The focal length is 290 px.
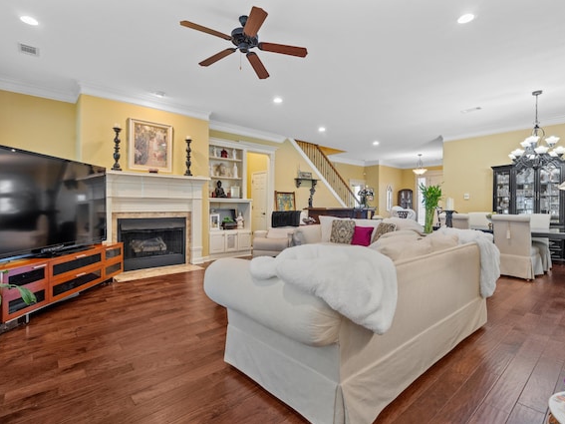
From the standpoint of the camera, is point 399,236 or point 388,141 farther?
point 388,141

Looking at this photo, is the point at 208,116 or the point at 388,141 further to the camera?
the point at 388,141

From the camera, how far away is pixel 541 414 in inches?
58.5

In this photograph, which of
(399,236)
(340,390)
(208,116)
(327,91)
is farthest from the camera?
(208,116)

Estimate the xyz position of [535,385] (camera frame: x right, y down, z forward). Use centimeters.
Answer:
(151, 103, 174)

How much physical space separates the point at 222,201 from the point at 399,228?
3.47 m

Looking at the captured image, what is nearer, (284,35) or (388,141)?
(284,35)

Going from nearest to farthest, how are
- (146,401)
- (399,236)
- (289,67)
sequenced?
(146,401) → (399,236) → (289,67)

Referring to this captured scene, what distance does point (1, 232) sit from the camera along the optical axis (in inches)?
105

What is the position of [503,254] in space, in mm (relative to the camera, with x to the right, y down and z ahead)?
(3326, 644, 4385)

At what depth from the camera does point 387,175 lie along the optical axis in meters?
11.4

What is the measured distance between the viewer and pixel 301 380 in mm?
1460

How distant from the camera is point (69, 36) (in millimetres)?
3106

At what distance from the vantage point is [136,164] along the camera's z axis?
15.7ft

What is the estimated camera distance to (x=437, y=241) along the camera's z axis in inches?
85.4

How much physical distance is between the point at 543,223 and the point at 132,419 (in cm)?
633

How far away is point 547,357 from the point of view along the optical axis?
6.73ft

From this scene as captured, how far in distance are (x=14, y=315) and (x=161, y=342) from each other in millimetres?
1386

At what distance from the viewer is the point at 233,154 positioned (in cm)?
656

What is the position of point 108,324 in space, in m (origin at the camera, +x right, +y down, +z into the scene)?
(-1.56, 1.01, 2.65)

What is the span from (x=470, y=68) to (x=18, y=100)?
6.31 meters

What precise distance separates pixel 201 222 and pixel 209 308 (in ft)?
8.77

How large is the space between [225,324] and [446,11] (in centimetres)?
343
